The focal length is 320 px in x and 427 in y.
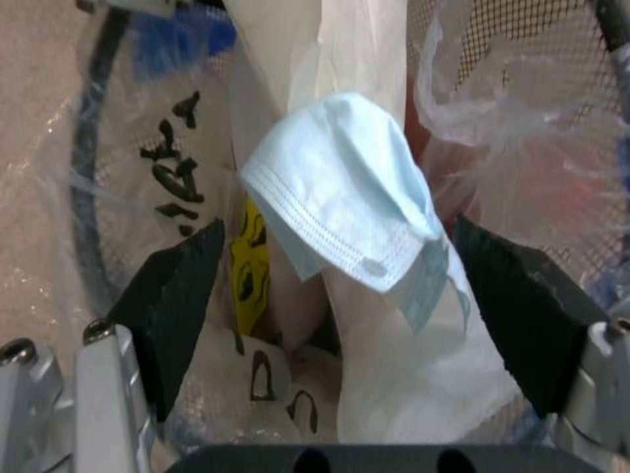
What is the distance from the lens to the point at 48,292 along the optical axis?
466 mm

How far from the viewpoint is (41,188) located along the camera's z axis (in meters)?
0.539

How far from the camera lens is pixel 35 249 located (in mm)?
491

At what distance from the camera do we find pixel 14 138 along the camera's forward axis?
1.895 ft

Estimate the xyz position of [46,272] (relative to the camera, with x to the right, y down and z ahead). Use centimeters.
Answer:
(-40.7, 4.1, 47.7)

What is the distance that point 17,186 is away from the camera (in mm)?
537

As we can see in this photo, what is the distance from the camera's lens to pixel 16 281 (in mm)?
469

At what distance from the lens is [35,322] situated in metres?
0.448

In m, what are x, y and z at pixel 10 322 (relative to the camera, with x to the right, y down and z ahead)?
(-0.427, 0.090, 0.444)

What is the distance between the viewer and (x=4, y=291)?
461 mm

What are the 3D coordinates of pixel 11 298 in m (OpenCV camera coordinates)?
(-0.440, 0.067, 0.457)

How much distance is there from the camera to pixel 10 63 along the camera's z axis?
659 millimetres
